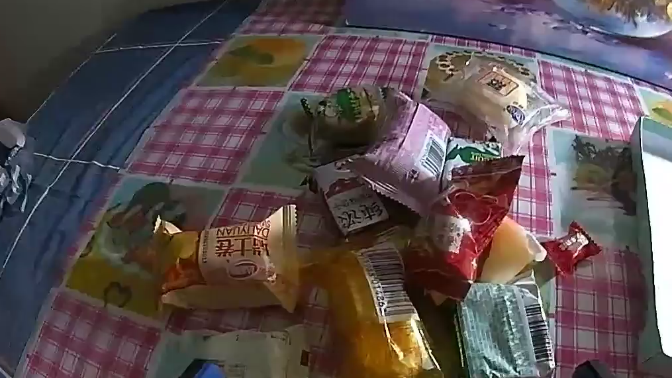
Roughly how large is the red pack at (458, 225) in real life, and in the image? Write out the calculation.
Actual size ≈ 7.9 cm
Endpoints: (428, 289), (491, 159)
Size in pixels = √((491 - 428)² + (289 - 159)²) = 144 px
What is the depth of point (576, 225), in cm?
26.9
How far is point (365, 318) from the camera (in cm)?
19.4
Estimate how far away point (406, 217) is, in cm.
25.6
